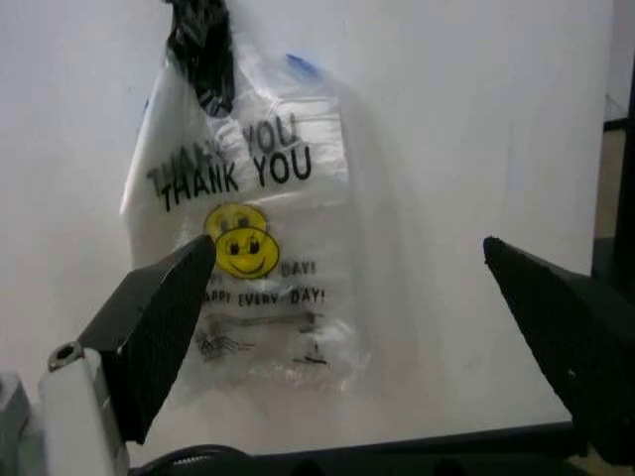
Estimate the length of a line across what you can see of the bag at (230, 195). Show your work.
Real size ≈ 27.1 cm
Opposite edges: (122, 205), (348, 186)
Size in pixels = sqrt((348 - 122)^2 + (205 - 186)^2) = 227 px
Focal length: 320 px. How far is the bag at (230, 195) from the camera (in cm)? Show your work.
Depth = focal length * real size / size in pixels = 320 * 27.1 / 227 = 38.2 cm
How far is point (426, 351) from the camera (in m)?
0.51
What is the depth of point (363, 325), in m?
0.42
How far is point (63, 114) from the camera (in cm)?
46.7
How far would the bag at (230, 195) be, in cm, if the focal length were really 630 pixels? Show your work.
Depth = focal length * real size / size in pixels = 630 * 27.1 / 227 = 75.2 cm
